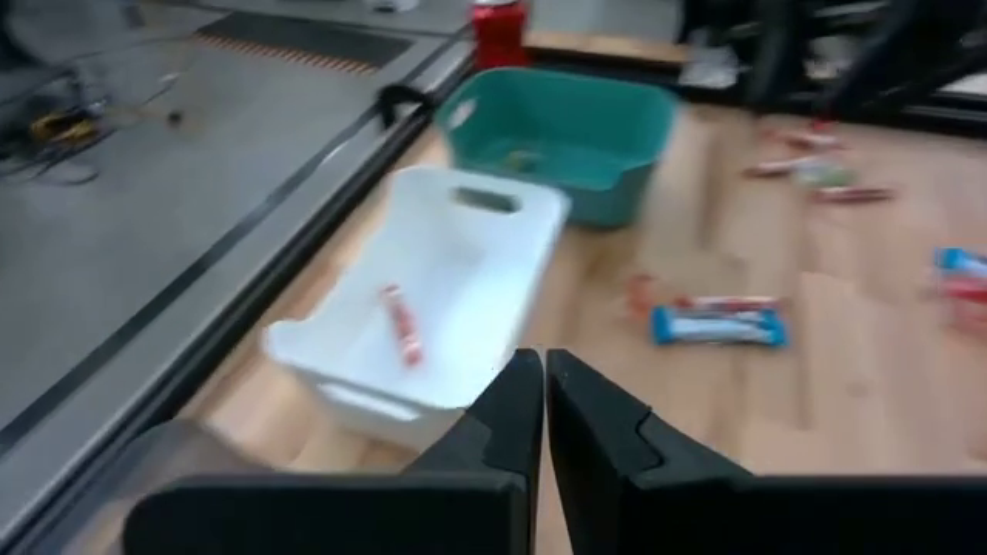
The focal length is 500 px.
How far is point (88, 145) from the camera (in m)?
2.286
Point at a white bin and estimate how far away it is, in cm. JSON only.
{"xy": [460, 245], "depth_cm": 42.7}
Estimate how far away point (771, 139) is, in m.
0.559
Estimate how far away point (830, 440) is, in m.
0.312
